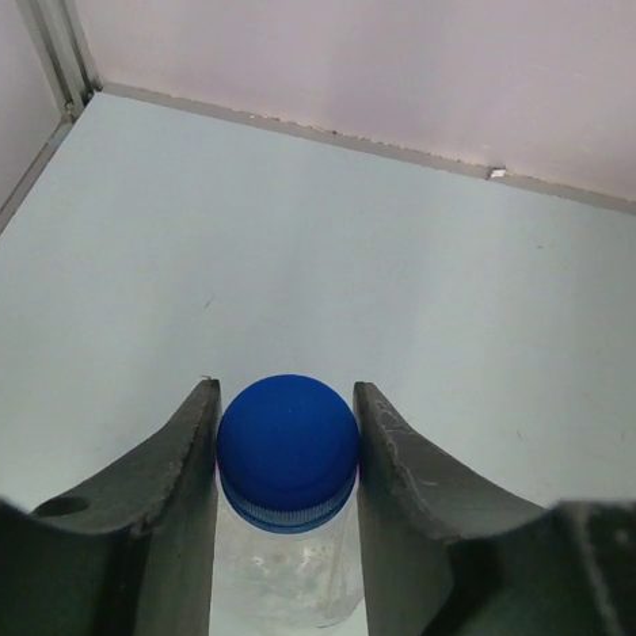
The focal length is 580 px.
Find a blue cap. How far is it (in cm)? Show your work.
Position in the image: (289, 433)
Edge pixels: (288, 376), (288, 532)
Apparent size = 532 - 376 = 156 px
Real size ≈ 3.2 cm
Depth = focal length × real size / apparent size = 580 × 3.2 / 156 = 11.9 cm
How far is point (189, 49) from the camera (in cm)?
47.2
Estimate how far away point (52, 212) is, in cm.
43.6
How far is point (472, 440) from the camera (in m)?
0.362
